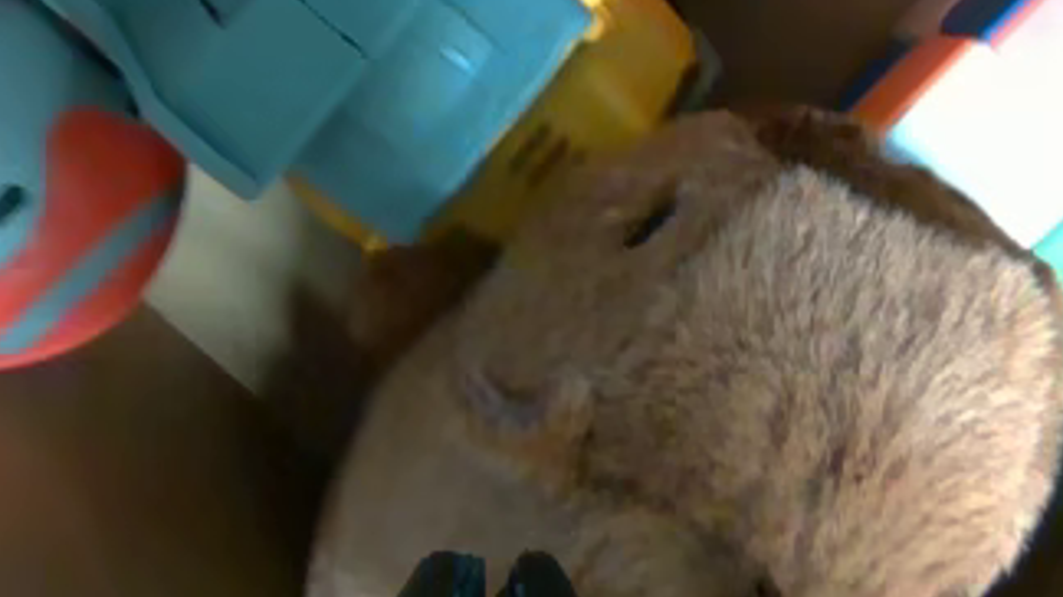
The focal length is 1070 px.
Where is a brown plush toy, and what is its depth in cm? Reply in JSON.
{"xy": [723, 398], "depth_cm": 10.9}
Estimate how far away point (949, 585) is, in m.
0.11
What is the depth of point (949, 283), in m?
0.11
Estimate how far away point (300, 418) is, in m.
0.21
